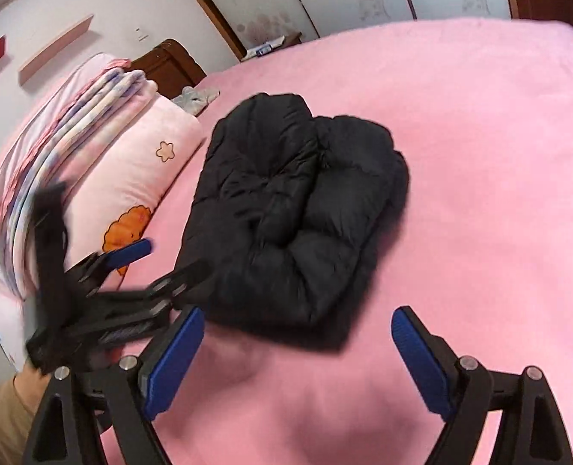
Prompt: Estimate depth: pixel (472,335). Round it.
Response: Around 19 cm.

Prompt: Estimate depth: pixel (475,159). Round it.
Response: Around 29 cm.

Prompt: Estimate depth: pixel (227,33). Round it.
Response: Around 156 cm.

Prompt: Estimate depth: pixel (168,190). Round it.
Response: Around 70 cm.

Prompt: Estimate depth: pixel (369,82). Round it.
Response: Around 53 cm.

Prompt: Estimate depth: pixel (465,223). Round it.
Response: Around 26 cm.

